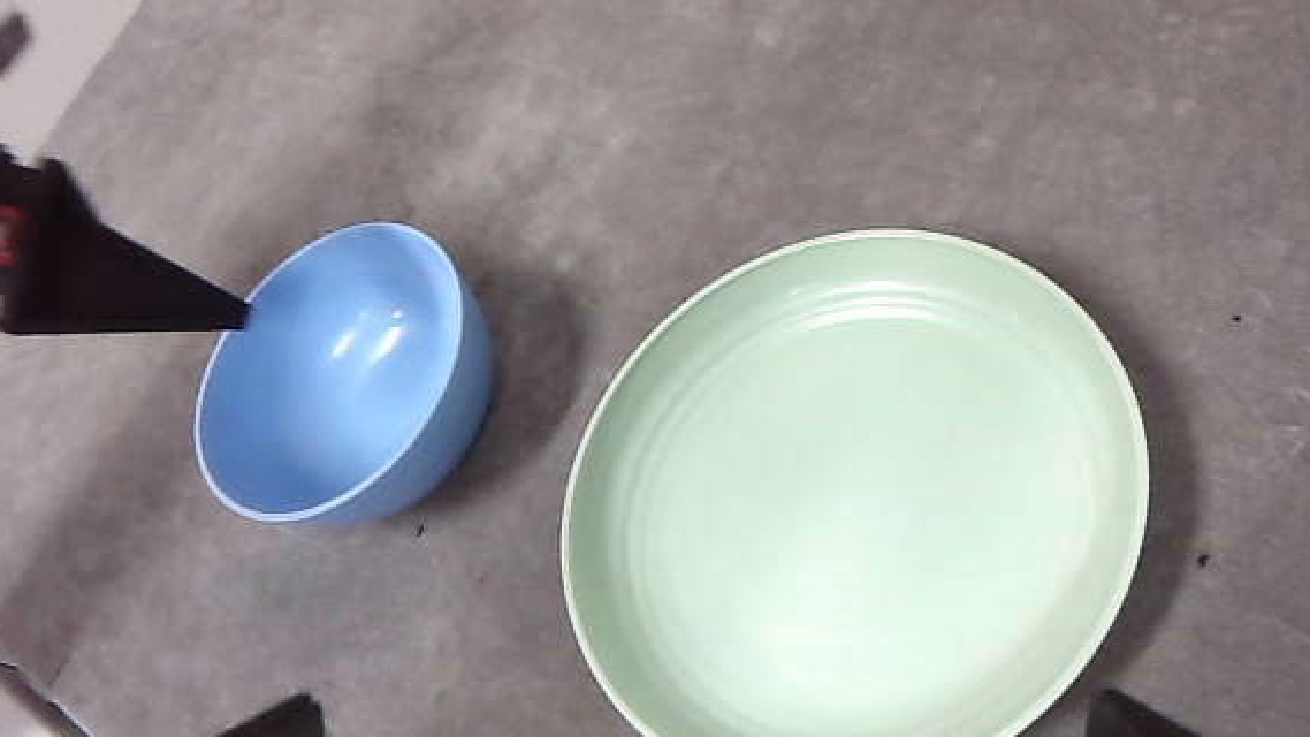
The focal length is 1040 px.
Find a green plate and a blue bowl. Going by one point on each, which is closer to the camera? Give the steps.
Green plate: at (857, 500), depth ≈ 36.1 cm
Blue bowl: at (346, 399), depth ≈ 47.9 cm
Compare the depths: 36.1 < 47.9
Answer: green plate
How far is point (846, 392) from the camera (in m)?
0.38
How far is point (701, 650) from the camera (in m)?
0.36
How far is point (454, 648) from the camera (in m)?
0.41
